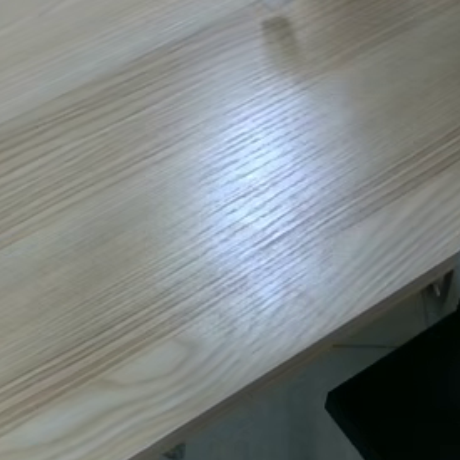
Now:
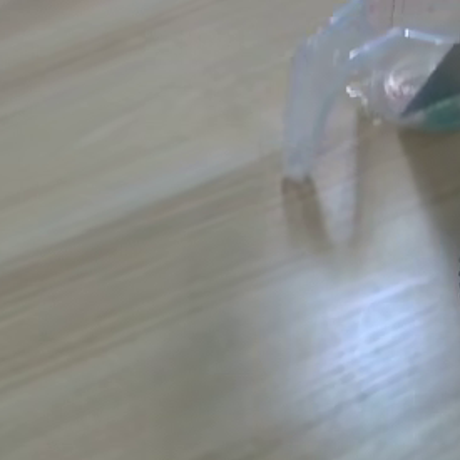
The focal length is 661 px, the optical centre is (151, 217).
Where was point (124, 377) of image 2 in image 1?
[165, 191]
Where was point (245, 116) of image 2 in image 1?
out of view
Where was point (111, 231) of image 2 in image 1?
[118, 78]
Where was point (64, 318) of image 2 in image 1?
[95, 152]
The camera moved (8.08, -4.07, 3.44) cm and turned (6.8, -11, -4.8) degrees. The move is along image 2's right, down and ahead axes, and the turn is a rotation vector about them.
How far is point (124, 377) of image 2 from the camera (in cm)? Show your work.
Same point in image 1: (165, 191)
Lens distortion: small
Without the rotation = (165, 191) rotated by (-6.8, 11, 4.8) degrees = (293, 277)
Disparity in x = 293 - 124 = 169 px
Pixels from centre = 293 - 151 = 142 px
Depth = (focal length × move right - pixels from centre × move ahead) / disparity = (661 × 8.08 - 142 × 3.44) / 169 = (5340.88 - 488.48) / 169 = 4852.4 / 169 = 28.7 cm
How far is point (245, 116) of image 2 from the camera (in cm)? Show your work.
Same point in image 1: out of view, so can't triangulate
Depth by eye ≈ 39.1 cm
